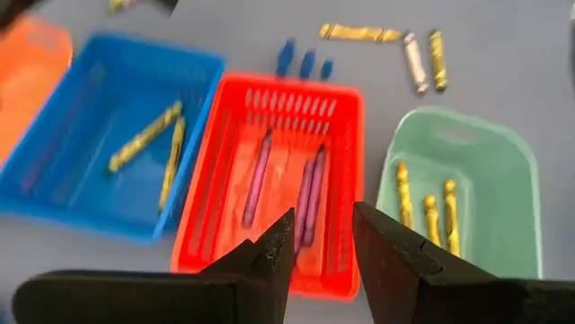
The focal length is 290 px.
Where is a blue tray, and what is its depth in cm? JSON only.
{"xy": [132, 75], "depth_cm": 26.4}
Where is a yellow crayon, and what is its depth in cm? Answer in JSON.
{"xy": [138, 143], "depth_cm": 25.0}
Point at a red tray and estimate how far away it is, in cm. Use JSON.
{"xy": [312, 112], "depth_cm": 25.1}
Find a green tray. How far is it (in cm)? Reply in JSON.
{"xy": [450, 145], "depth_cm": 24.8}
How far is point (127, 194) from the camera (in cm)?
23.9
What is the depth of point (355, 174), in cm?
20.3
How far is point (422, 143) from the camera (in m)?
0.255
